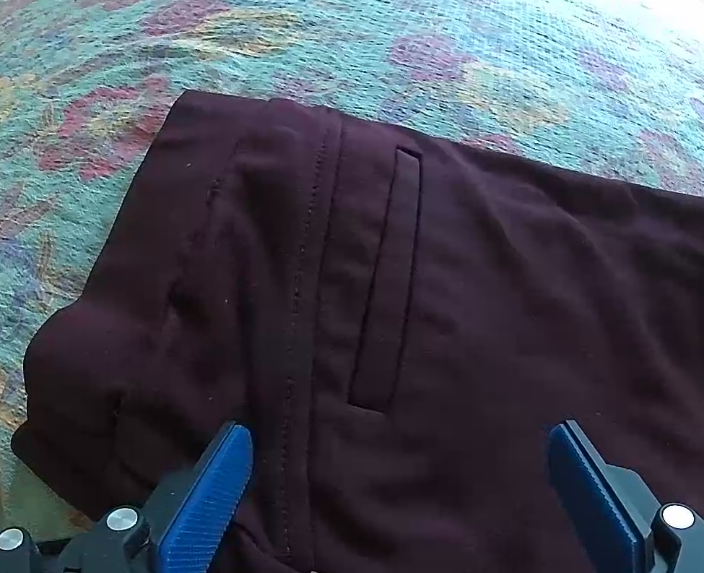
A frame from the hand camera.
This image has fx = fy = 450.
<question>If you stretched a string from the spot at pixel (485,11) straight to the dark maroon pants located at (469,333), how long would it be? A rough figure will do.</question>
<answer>About 314 millimetres</answer>
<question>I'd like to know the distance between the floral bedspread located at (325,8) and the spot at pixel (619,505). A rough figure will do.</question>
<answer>About 323 millimetres</answer>
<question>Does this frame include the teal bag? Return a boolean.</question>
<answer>False</answer>
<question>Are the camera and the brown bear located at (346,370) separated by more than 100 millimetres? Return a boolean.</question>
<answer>No brown bear visible</answer>
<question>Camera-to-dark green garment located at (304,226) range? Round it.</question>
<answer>Not visible</answer>
